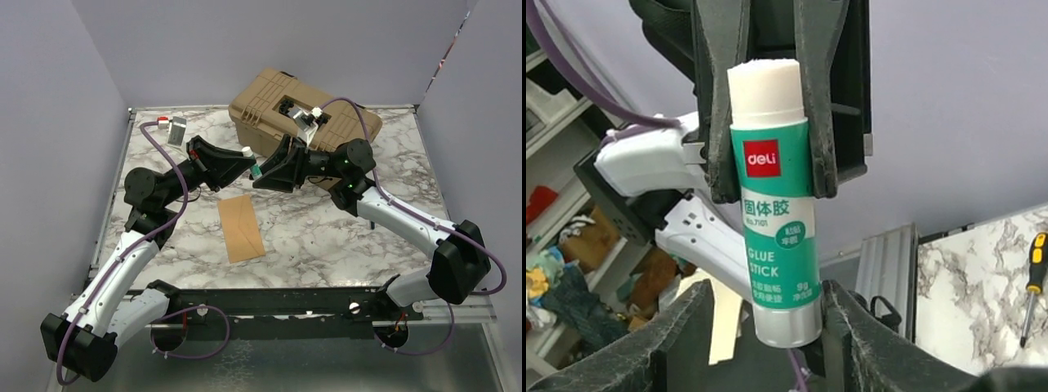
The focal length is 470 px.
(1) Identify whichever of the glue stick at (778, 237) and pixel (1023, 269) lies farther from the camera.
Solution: pixel (1023, 269)
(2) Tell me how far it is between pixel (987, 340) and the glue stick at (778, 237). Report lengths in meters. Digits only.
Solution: 0.497
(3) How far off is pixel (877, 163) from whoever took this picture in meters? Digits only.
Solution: 0.721
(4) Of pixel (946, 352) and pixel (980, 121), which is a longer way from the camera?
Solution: pixel (980, 121)
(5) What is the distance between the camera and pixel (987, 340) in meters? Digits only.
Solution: 0.525
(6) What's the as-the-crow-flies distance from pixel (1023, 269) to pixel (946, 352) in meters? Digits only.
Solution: 0.146
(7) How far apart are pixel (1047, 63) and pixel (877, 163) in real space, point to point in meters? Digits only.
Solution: 0.256
